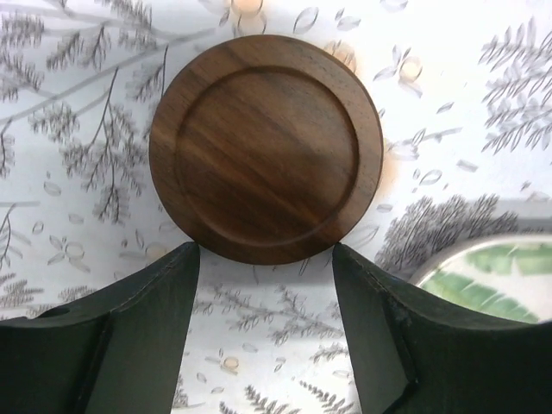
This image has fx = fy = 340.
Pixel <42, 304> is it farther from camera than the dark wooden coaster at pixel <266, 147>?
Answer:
Yep.
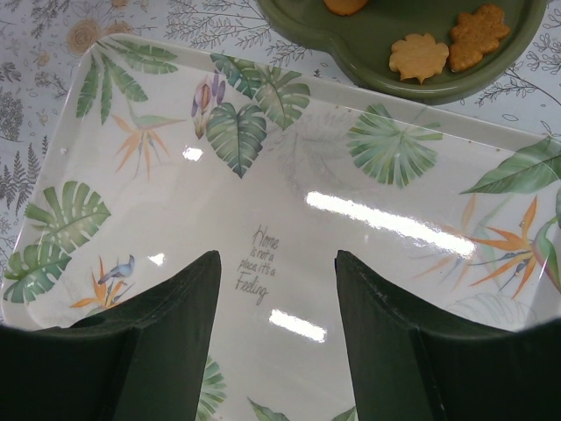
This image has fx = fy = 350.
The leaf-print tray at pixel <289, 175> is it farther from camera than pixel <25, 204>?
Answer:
Nope.
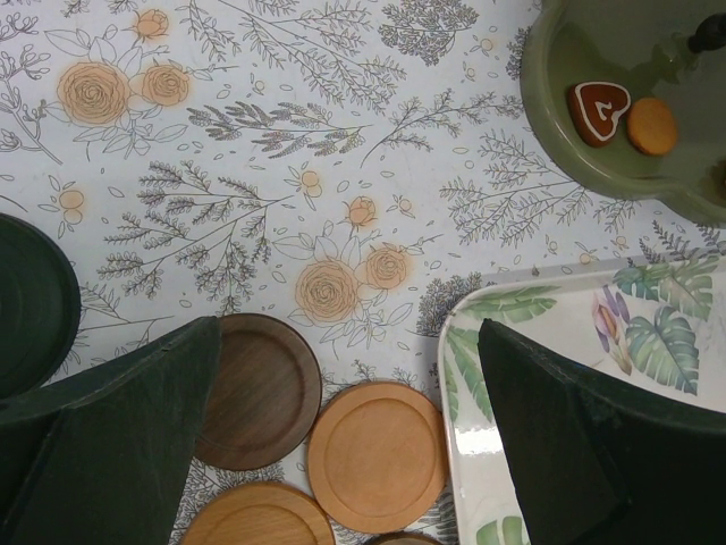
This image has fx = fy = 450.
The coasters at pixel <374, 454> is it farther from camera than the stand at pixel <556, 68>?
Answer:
Nope.
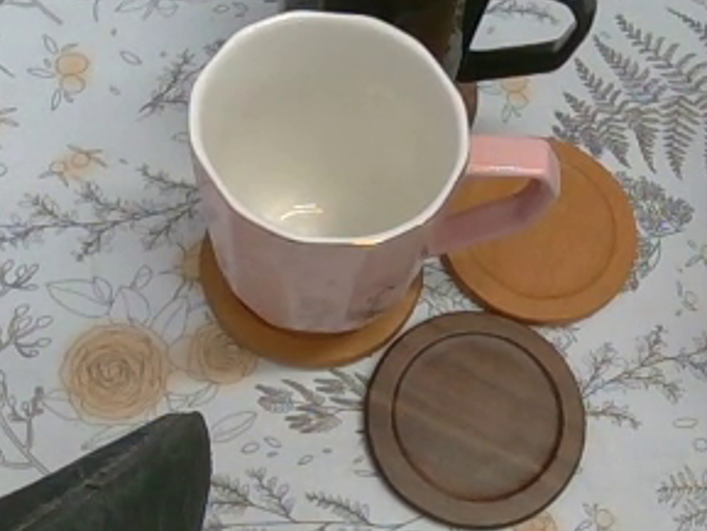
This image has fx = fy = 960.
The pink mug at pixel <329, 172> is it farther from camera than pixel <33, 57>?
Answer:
Nope.
